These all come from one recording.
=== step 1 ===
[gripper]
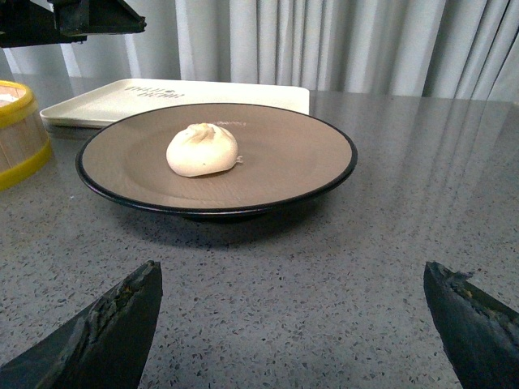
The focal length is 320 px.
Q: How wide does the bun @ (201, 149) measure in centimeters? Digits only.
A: 5.8
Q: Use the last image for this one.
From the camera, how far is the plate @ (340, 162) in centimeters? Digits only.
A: 24.5
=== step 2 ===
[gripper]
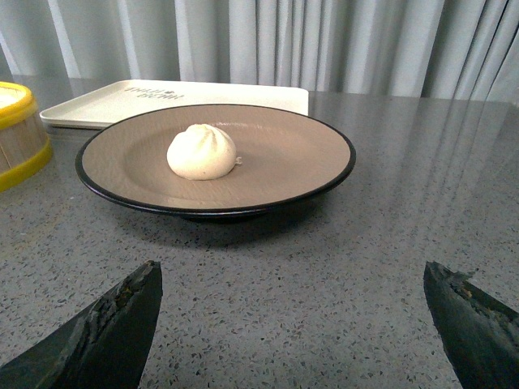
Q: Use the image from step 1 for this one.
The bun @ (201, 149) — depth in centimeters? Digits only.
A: 25.1
